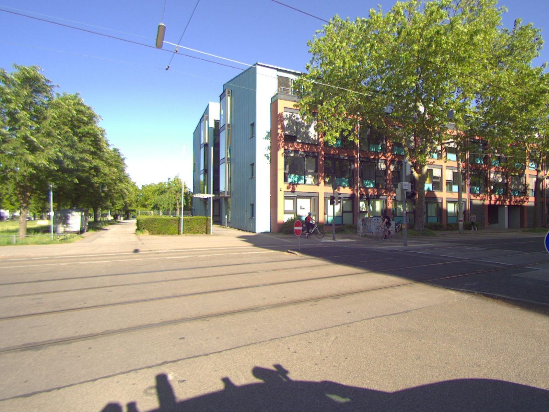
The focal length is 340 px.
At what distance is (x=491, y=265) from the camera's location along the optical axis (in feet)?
28.8

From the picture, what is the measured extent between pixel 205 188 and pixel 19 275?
3436 centimetres

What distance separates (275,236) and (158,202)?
3313 centimetres

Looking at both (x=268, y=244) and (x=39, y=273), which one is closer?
(x=39, y=273)

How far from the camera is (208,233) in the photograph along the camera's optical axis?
23.5 metres

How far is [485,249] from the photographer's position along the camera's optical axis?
1267cm

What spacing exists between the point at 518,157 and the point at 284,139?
81.5 feet

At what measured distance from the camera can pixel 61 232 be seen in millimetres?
21644

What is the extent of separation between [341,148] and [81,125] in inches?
757

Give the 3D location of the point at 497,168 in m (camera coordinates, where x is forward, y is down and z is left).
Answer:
(38.36, -4.21, -26.15)

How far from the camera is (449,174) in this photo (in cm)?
3503

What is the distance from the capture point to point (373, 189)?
30496 mm

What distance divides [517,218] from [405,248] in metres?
37.2

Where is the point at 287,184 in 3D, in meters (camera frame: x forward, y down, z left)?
(26.84, -1.67, -1.06)

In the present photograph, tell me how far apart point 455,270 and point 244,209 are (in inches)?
874

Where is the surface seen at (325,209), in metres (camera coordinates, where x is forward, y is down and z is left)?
(28.54, 0.28, -4.33)

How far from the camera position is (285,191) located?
88.2ft

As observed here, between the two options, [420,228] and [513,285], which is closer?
[513,285]

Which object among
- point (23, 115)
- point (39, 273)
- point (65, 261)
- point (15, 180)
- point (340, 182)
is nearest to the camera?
point (39, 273)

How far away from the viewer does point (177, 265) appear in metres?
9.34

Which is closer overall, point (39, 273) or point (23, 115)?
point (39, 273)

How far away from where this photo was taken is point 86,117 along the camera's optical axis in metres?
20.1

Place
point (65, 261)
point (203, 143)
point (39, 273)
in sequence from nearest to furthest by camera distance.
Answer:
point (39, 273), point (65, 261), point (203, 143)
